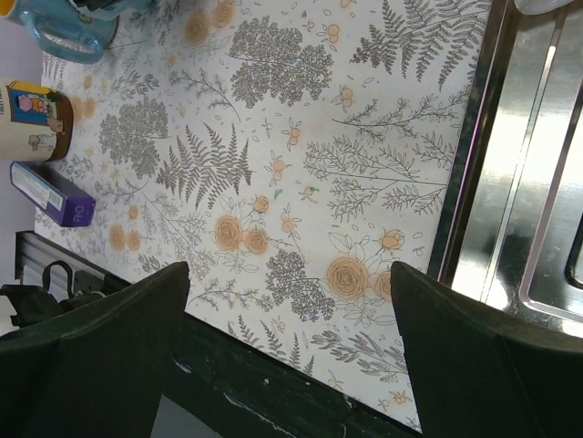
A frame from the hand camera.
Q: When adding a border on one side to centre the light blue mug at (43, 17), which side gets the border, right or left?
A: Left
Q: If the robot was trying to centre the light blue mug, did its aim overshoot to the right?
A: Yes
